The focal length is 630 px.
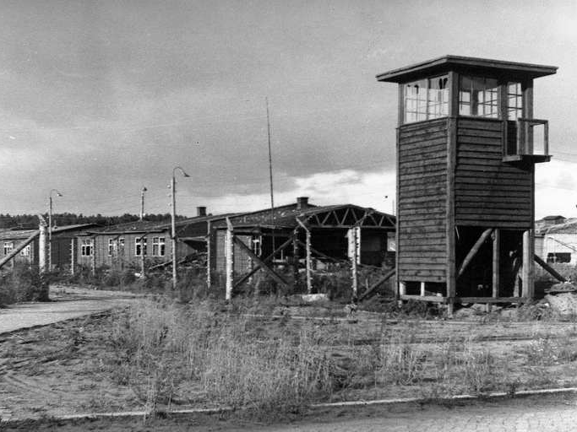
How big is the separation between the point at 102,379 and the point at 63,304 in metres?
12.2

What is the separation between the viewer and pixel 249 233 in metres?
23.3

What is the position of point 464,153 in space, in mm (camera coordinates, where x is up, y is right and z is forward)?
(1800, 5027, 18004)

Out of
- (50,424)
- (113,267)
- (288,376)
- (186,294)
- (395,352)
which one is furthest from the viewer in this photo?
(113,267)

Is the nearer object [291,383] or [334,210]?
[291,383]

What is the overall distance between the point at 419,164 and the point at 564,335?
7.42 metres

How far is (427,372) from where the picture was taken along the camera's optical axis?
9.70 metres

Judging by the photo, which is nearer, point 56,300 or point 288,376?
point 288,376

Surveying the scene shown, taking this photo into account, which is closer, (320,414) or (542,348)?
(320,414)

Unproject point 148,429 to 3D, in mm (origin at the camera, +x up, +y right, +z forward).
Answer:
(-2358, -1550, 6986)

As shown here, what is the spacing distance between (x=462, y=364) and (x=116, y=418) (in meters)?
5.46

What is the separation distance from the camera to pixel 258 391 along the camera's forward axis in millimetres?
8027

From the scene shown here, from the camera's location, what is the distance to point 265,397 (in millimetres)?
7831

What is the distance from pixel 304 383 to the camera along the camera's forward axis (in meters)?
8.44

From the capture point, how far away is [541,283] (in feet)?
69.0

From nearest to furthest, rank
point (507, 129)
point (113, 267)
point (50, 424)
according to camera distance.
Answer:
point (50, 424) → point (507, 129) → point (113, 267)

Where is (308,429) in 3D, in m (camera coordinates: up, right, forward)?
(-2.38, 0.23, 7.03)

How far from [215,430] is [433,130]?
13.3 m

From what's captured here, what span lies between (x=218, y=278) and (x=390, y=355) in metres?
17.3

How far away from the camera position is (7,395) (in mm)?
8157

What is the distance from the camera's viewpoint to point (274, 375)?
8.49m

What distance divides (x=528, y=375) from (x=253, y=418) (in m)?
4.76

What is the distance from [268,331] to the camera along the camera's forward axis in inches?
515
